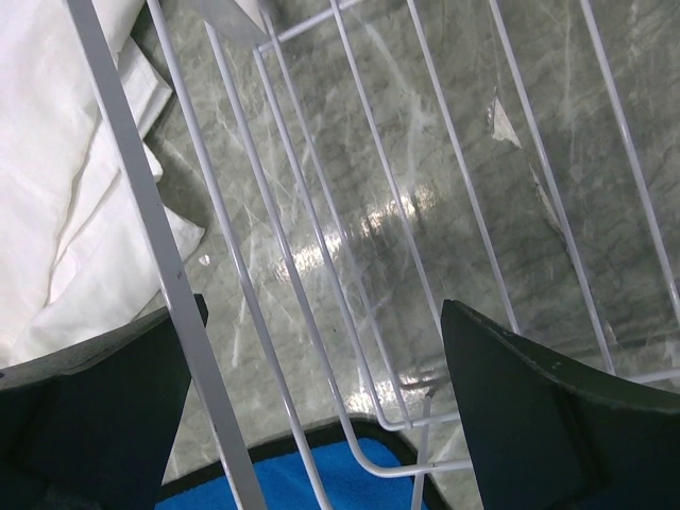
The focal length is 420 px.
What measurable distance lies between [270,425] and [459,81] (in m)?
0.22

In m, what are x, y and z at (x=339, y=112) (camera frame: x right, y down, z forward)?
(0.000, -0.074, 0.212)

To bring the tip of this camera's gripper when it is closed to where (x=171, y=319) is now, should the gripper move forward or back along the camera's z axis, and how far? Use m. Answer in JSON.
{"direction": "back", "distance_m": 0.034}

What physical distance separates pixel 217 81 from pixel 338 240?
11.2 cm

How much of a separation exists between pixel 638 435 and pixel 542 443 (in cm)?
2.6

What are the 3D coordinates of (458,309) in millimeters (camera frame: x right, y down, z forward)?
(37, 16, 129)

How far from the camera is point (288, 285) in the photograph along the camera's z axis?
23.4cm

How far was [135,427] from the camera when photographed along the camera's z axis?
0.329 feet

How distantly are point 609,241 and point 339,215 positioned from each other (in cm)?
12.7

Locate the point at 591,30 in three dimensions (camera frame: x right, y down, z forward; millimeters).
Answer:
(104, -94, 170)

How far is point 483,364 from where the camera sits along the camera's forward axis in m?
0.11

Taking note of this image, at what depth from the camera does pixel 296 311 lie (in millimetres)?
234

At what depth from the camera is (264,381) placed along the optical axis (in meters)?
0.25

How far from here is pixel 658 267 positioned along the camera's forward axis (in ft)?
0.59

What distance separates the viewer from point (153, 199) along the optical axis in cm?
11.4

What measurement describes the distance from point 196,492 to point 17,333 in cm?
16.7

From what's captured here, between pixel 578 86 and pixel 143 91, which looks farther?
pixel 143 91

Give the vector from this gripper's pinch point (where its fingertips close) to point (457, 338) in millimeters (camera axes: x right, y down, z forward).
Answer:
(43, 7, -20)

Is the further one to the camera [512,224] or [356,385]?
[356,385]

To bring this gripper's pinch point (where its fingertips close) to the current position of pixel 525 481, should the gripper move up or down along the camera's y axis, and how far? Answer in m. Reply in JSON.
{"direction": "down", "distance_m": 0.027}

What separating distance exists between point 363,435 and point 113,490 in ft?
0.52

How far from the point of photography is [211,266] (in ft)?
0.81

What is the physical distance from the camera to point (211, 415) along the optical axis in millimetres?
114

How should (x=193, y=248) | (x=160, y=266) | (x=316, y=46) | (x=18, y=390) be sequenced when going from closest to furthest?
(x=18, y=390) < (x=160, y=266) < (x=316, y=46) < (x=193, y=248)

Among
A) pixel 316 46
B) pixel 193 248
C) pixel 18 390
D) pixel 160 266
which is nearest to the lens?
pixel 18 390

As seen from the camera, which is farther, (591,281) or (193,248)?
(193,248)

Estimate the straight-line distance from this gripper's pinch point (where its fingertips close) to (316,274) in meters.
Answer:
0.08
